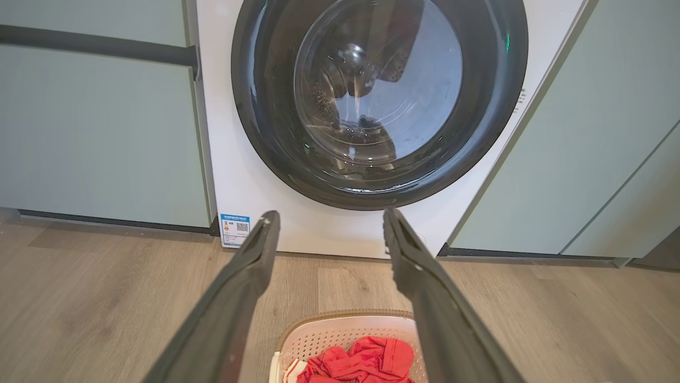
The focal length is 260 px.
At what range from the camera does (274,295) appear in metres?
0.628

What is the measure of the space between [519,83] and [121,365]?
88.2 cm

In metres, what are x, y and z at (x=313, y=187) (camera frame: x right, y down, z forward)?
(-0.052, 0.007, 0.539)

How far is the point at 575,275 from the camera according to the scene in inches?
34.84

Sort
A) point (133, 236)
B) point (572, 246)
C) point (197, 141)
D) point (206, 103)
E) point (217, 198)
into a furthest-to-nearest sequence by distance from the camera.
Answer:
point (572, 246) > point (133, 236) > point (217, 198) > point (197, 141) > point (206, 103)

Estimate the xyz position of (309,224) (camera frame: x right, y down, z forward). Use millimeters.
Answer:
(-73, 101, 647)

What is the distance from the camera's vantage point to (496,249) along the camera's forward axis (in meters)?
0.794

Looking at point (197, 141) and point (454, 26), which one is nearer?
point (454, 26)

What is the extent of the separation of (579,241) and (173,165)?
1.196 meters

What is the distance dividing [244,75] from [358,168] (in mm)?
273

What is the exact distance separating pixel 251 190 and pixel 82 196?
0.397 meters

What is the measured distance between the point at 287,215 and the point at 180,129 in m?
0.286

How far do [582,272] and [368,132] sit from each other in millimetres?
999

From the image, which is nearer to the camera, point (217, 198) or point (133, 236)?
point (217, 198)

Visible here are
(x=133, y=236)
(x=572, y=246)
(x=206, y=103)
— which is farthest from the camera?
(x=572, y=246)

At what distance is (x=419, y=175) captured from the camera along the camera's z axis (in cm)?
54.4

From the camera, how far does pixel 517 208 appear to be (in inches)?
27.33

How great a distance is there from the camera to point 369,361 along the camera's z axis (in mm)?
475

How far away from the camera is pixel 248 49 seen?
38.7 centimetres

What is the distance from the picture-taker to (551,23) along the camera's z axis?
0.429 meters

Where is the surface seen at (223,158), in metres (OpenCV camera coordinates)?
(-0.232, -0.051, 0.524)

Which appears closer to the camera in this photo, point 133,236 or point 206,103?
point 206,103

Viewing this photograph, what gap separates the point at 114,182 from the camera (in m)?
0.556
